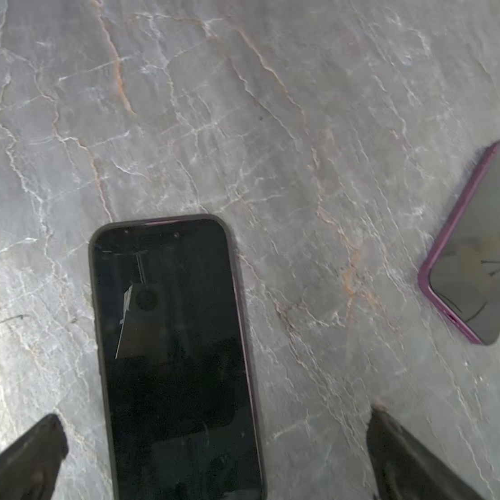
From the wrist camera, does the dark phone case near (182, 217) show up left or right of the gripper?
[1] right [2] left
2
I need to line up with the purple-edged phone near (476, 266). How far sideways?
[1] 7.4 inches to the right [2] 7.4 inches to the left
1
How far in front of the tool tip does the black phone near (189, 489) sit along the gripper's pointing direction, ignoring sideways offset?
[1] 1.1 inches [2] 2.9 inches [3] 4.8 inches [4] 1.8 inches
1
side-to-side offset of the black phone near (189, 489) from fingertips
0.4 inches to the left
What's the forward offset of the purple-edged phone near (476, 266) from the fingertips along the tool axis?
[1] 7.5 inches [2] 5.0 inches
2
